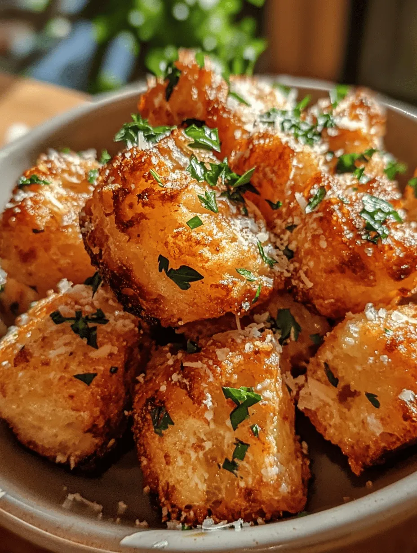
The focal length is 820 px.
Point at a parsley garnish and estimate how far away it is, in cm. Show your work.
Location: (142, 129)
Edge pixels: (114, 135), (175, 128)
Apparent span = sqrt((175 - 114)^2 + (135 - 128)^2) = 61 px
Real span ≈ 1.4 cm
Distance = focal length * real span / apparent span = 820 * 1.4 / 61 = 18.8 cm
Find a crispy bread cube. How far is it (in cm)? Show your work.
Location: (210, 436)
Edge pixels: (202, 340), (238, 516)
Apparent span = sqrt((238 - 202)^2 + (516 - 340)^2) = 180 px
Real span ≈ 3.7 cm
Distance = focal length * real span / apparent span = 820 * 3.7 / 180 = 16.9 cm
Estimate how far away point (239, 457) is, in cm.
16.3
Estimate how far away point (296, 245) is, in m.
0.18
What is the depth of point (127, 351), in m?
0.18
